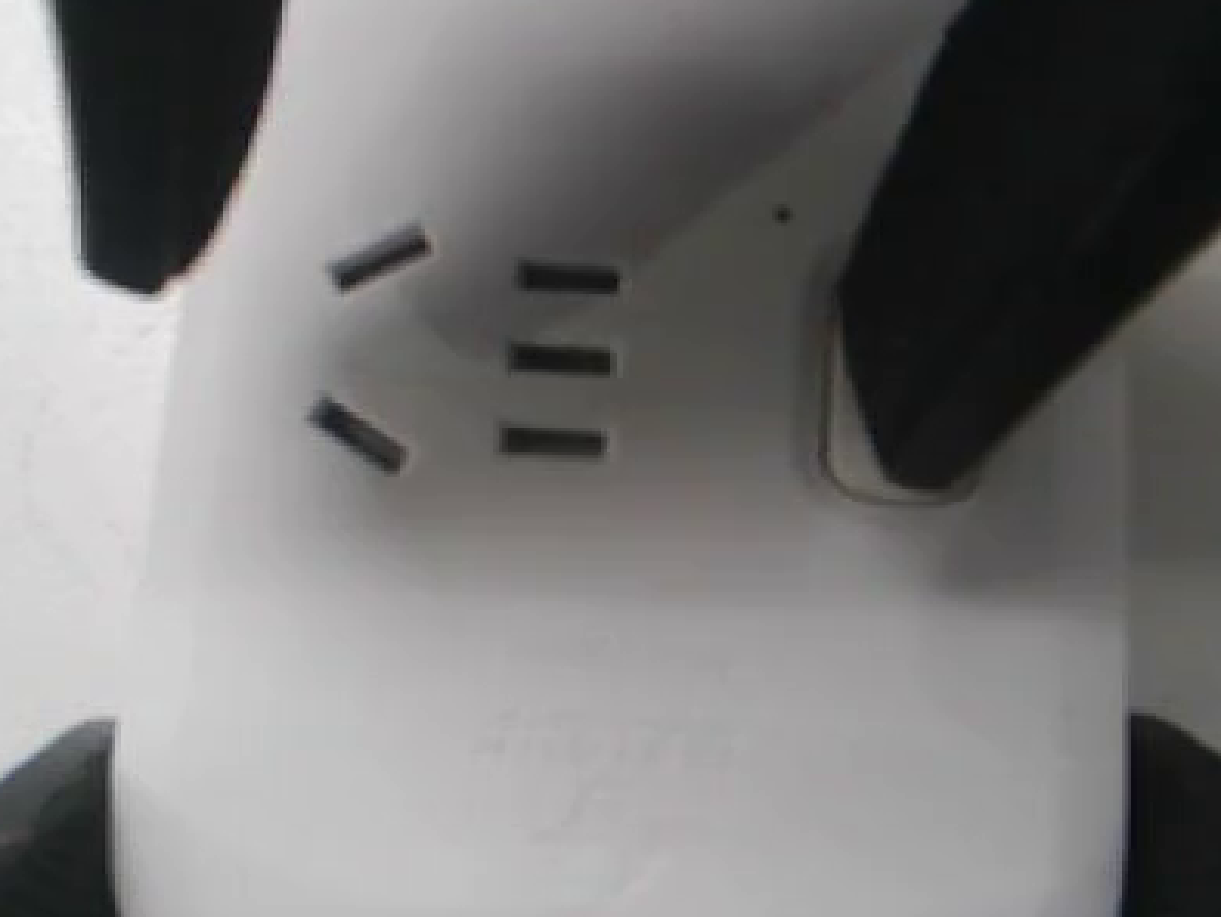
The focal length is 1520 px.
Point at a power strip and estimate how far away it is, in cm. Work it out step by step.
Location: (593, 745)
Endpoints: (171, 406), (1119, 484)
Size in the image = √((1119 − 171)² + (484 − 406)²) = 951 px
Actual size ≈ 6.7 cm
Distance from the camera = focal length × actual size / size in the image = 1520 × 6.7 / 951 = 10.7 cm
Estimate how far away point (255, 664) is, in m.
0.10
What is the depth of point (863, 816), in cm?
9.9
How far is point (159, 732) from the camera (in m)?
0.10
